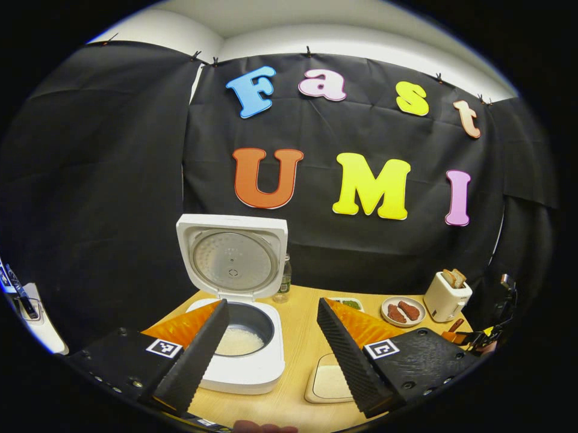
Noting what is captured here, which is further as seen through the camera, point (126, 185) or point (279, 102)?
point (279, 102)

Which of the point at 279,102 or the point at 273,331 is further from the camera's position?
the point at 279,102

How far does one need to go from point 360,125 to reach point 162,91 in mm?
982

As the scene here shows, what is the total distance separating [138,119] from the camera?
1.776 ft

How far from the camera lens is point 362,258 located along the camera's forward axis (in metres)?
0.827

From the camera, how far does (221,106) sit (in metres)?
0.827

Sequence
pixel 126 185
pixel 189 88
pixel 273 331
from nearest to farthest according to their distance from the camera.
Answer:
pixel 273 331 < pixel 126 185 < pixel 189 88

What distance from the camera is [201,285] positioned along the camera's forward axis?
1.441 feet

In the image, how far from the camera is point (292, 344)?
44.4 cm

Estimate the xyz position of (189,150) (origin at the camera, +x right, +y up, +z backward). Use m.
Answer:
(-0.508, 0.389, -0.841)

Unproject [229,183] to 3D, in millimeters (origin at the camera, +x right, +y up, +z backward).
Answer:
(-292, 183, -897)

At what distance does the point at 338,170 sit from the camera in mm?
813

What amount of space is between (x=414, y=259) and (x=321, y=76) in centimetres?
113.1

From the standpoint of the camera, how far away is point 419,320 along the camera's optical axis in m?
0.500

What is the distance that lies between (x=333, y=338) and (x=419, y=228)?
86.6 cm

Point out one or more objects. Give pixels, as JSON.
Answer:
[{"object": "white rice cooker", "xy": [242, 370]}]

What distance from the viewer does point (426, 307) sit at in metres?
0.585

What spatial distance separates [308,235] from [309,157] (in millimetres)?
399
